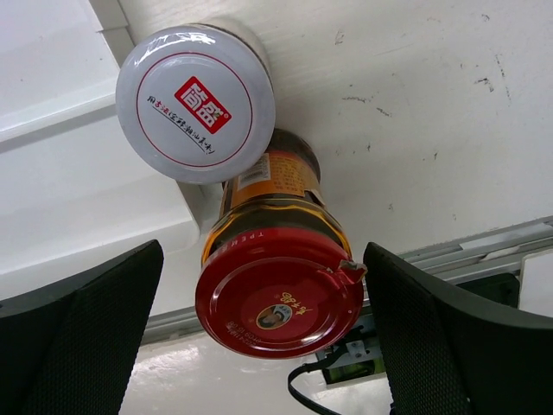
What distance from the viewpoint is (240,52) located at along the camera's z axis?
4.77 inches

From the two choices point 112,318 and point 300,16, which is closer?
point 112,318

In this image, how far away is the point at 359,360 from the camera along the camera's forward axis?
0.35m

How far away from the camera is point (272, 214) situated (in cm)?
13.0

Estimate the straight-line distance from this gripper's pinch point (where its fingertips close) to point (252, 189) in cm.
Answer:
2.8

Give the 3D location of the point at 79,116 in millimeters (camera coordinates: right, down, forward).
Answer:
(-127, -62, 217)

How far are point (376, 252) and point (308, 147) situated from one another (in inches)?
4.74

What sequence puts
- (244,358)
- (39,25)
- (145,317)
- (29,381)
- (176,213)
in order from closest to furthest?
(29,381) → (145,317) → (39,25) → (176,213) → (244,358)

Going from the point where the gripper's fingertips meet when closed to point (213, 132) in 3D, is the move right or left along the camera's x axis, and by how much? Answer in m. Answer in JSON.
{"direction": "left", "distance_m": 0.019}

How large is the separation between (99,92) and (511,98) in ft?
0.89

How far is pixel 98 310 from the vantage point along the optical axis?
3.89 inches

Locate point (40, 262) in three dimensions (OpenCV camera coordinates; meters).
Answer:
(-0.195, 0.041, 0.275)

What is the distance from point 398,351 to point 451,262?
0.25 meters

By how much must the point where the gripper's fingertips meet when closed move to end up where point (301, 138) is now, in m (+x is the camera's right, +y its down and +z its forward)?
(0.023, -0.067, 0.083)

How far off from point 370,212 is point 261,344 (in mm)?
163

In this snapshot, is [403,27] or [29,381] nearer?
[29,381]

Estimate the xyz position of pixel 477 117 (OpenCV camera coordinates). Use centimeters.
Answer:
(13.9, -6.6, 23.3)

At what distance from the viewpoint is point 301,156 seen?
0.20 m

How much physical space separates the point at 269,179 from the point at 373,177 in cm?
12.0

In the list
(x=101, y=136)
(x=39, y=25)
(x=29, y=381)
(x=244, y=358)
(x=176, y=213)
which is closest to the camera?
(x=29, y=381)

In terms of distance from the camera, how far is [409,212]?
0.890 feet

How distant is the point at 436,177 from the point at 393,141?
1.91 inches

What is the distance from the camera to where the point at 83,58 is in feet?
0.65

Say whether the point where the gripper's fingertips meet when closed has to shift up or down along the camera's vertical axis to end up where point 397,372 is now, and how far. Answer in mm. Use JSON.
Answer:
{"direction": "down", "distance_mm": 34}

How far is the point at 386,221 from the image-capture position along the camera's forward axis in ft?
0.90

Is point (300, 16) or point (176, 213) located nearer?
point (300, 16)

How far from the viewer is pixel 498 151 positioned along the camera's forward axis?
9.72 inches
